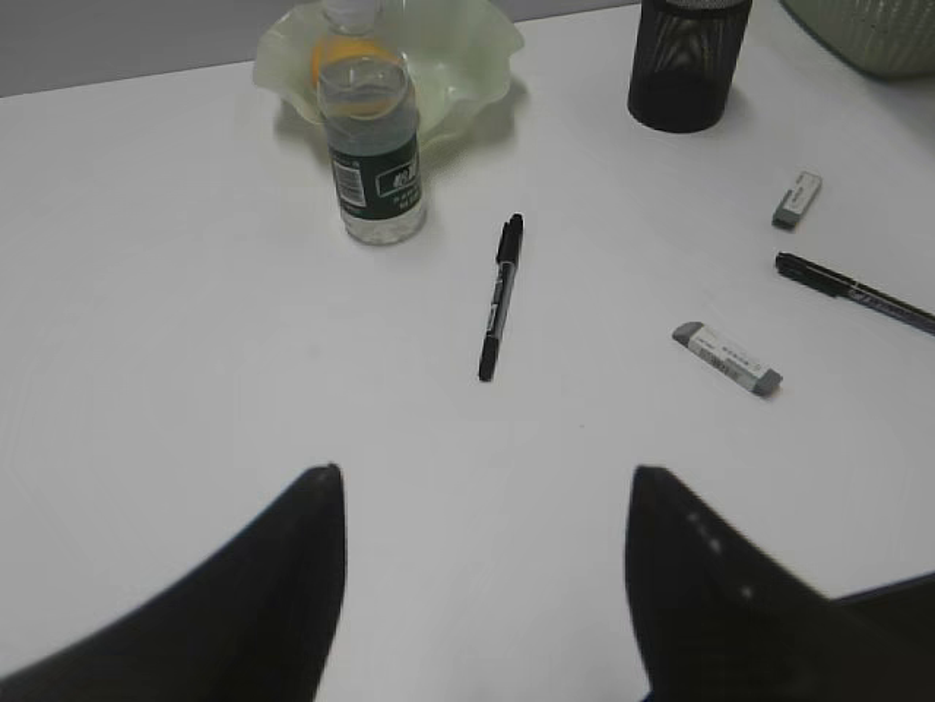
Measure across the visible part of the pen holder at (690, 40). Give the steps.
Physical size ~ 7.4 cm
Opposite edges: (634, 55), (734, 69)
Apparent size = sqrt((734 - 634)**2 + (69 - 55)**2) = 101 px
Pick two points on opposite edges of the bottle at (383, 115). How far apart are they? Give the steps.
Physical size ~ 5.7 cm
Opposite edges: (326, 128), (416, 109)
Apparent size = sqrt((416 - 326)**2 + (128 - 109)**2) = 92 px
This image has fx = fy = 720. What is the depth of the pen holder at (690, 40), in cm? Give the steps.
Depth = focal length * physical size / apparent size = 720 * 7.4 / 101 = 52.8 cm
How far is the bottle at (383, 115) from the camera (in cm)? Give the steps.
Depth = focal length * physical size / apparent size = 720 * 5.7 / 92 = 44.6 cm
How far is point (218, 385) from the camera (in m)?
0.429
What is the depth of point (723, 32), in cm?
51.2
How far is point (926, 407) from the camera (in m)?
0.401
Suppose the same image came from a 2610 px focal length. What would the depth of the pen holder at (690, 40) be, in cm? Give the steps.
Depth = focal length * physical size / apparent size = 2610 * 7.4 / 101 = 191.2 cm
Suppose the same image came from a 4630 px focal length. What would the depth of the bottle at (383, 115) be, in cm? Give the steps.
Depth = focal length * physical size / apparent size = 4630 * 5.7 / 92 = 286.9 cm
